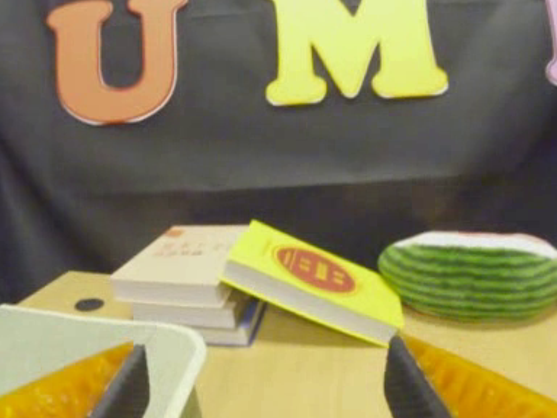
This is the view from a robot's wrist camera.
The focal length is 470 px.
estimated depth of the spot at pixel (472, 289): 61.3 cm
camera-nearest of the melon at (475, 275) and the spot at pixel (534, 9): the melon at (475, 275)
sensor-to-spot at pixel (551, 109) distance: 82.2 cm
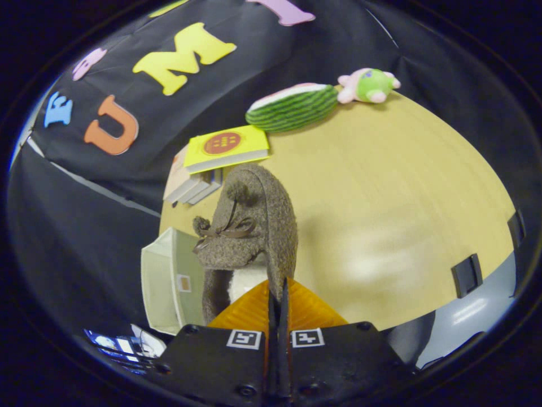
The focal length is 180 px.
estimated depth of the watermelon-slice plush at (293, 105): 43.5 cm
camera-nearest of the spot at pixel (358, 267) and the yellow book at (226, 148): the spot at pixel (358, 267)
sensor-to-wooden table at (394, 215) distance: 28.4 cm
